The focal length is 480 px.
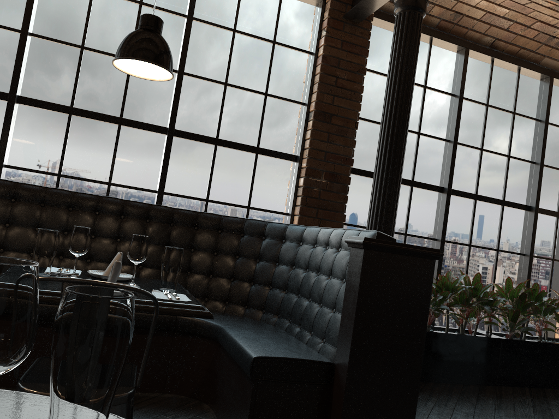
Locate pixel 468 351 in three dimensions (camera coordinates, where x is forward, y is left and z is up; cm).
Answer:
(456, -178, -134)

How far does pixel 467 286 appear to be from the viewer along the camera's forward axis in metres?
4.77

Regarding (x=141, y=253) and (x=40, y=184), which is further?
(x=40, y=184)

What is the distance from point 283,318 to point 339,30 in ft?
9.28

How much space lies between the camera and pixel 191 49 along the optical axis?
169 inches

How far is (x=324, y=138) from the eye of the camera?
14.8ft

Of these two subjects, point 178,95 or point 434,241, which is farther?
point 434,241

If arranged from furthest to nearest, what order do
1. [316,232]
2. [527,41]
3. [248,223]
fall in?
[527,41]
[248,223]
[316,232]

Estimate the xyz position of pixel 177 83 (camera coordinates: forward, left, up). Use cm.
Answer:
(417, 88, 108)

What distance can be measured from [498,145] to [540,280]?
166 centimetres

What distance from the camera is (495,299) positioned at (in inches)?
184

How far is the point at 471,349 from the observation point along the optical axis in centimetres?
458

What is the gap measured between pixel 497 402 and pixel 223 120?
11.1ft

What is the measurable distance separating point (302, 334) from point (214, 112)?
2.30m

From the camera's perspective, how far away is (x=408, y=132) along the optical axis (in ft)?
16.6

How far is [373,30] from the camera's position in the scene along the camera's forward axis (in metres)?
4.93

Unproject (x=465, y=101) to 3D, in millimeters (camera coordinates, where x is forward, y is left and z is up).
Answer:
(5305, -2037, 1187)

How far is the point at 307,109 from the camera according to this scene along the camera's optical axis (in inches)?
180

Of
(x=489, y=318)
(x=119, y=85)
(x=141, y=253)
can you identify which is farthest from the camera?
(x=489, y=318)

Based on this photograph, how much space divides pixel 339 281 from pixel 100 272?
51.4 inches

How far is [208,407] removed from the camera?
9.74ft

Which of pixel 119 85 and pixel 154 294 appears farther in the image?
pixel 119 85

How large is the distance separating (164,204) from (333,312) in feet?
6.86
